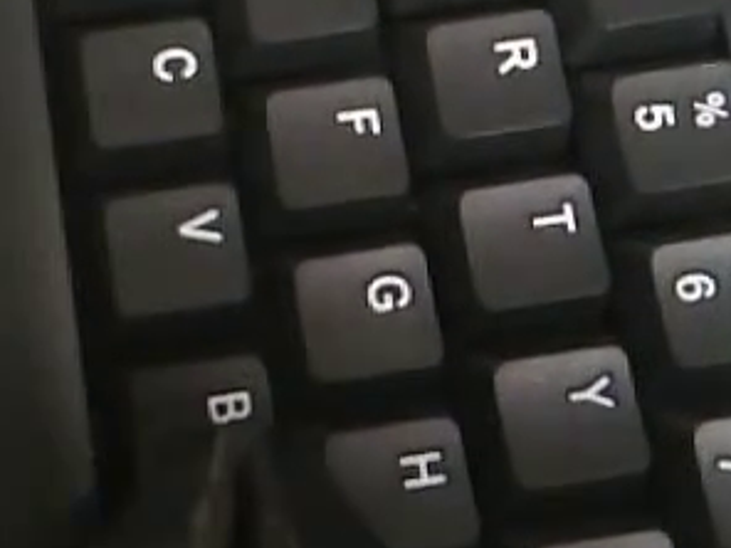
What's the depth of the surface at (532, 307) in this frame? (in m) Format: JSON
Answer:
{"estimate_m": 0.131}
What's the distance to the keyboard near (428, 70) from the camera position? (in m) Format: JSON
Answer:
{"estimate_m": 0.134}
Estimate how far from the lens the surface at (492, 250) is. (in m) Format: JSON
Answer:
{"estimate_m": 0.131}
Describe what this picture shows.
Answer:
It is a close-up of part of a dark keyboard turned sideways, with keys such as C, F, R, V, G and T in view.
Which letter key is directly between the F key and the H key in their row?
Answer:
The G key is between them.
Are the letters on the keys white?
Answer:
Yes, the letters are white.
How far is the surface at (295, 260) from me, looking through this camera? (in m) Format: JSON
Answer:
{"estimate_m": 0.129}
